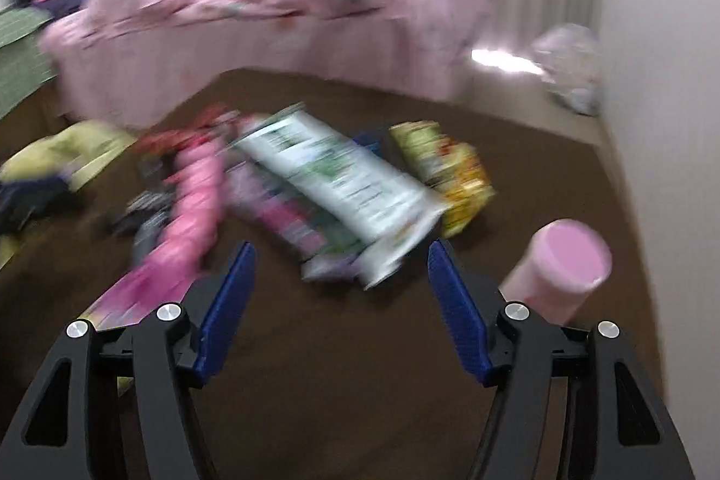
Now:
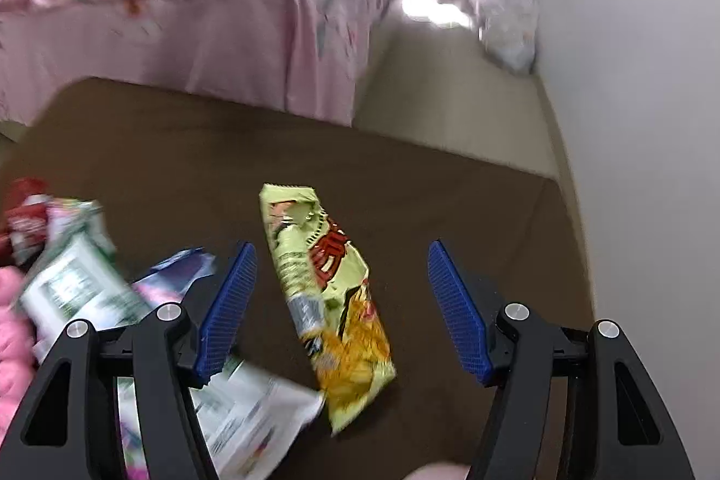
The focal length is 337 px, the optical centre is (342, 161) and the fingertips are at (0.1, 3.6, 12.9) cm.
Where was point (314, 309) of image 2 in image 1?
[440, 163]
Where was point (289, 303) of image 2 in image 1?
[424, 160]
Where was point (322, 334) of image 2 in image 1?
[446, 171]
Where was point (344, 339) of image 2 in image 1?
[459, 175]
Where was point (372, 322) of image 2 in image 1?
[479, 168]
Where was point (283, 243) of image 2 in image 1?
[417, 136]
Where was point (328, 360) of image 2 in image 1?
[451, 182]
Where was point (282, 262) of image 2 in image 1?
[415, 144]
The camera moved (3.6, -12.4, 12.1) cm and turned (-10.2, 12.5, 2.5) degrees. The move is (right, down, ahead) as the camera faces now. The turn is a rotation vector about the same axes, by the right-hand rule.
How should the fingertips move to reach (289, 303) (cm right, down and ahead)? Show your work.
In image 1: (424, 160)
Lens distortion: small
Corrected for the turn = (424, 160) rotated by (10.2, -12.5, -2.5) degrees = (348, 98)
Parallax in y = 98 − 303 = -205 px
Pixels from centre = 98 − 161 = -63 px
Depth = (focal length × move down − pixels from centre × move ahead) / parallax = (337 × (-12.4) − (-63) × 12.1) / (-205) = (-4178.8 − (-762.3)) / (-205) = -3416.5 / (-205) = 16.7 cm
Right of the camera ≈ -2.8 cm
Down from the camera ≈ 7.5 cm
Offset = (right, down, depth) − fingertips = (-2.8, 7.5, 16.7) − (0.1, 3.6, 12.9) = (-2.9, 3.9, 3.8) cm
Would closing now pinch that exact spot? no
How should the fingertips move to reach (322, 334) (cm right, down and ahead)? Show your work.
In image 1: (446, 171)
Lens distortion: too large to triangulate
Depth by eye ≈ 14.4 cm
Right of the camera ≈ -1.0 cm
Down from the camera ≈ 8.1 cm
Offset = (right, down, depth) − fingertips = (-1.0, 8.1, 14.4) − (0.1, 3.6, 12.9) = (-1.1, 4.5, 1.5) cm
Would closing now pinch that exact spot? no
